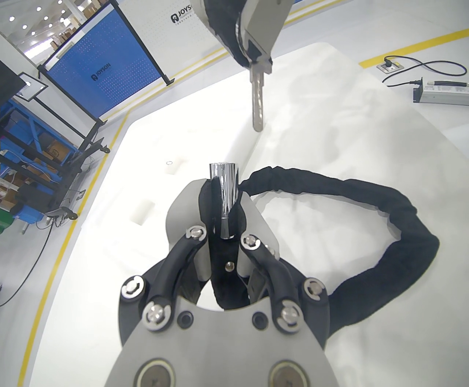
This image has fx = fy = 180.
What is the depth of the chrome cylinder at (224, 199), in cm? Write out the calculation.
Actual span ~ 4.7 cm
Opposite edges: (224, 162), (224, 239)
Span in the image = 239 - 162 = 77 px
Distance = focal length * actual span / span in the image = 180 * 4.7 / 77 = 11.0 cm
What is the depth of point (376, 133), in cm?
21.6
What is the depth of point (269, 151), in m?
0.269
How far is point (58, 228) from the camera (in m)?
1.740
